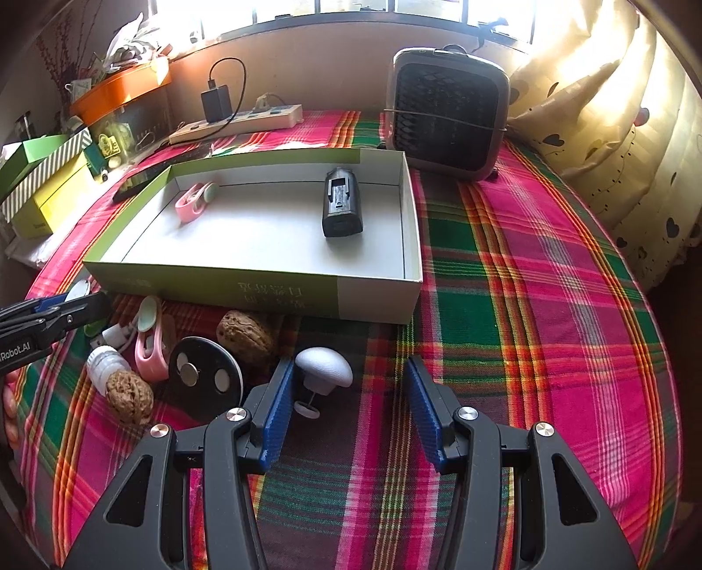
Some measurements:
Q: Suppose the black block at 341,206 was accidentally set down in the black disc's spot. To return it, should it go left or right in this view?
A: right
Q: Of the black disc and the pink clip, is the pink clip the one that isn't nearer the camera?
A: yes
Q: Cropping in from just one edge, from which edge, top or bottom, would the black disc survive longer than the black block at 341,206?
A: top
Q: Does a band rising from the image's bottom edge touch the black block at 341,206 before it touches the white mushroom-shaped knob?
A: no
Q: If both were identical tools, which would look smaller to this wrist camera, the white mushroom-shaped knob or the black block at 341,206?
A: the black block
Q: After swapping the positions of the black block at 341,206 and the black disc in an editor, which side of the black disc is the black block at 341,206 on, left or right?
A: left
